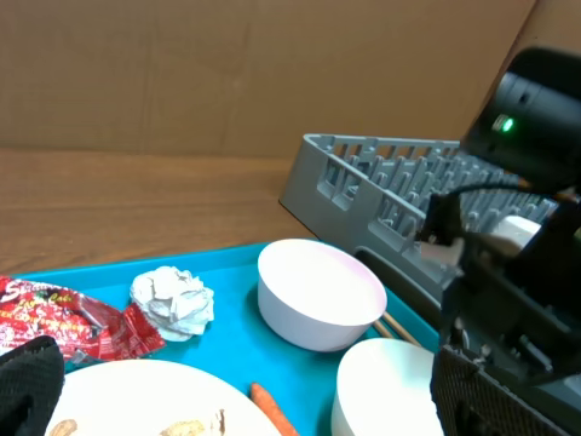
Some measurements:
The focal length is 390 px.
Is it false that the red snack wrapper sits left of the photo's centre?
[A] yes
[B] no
B
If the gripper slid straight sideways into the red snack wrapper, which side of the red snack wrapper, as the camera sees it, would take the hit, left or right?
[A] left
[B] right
B
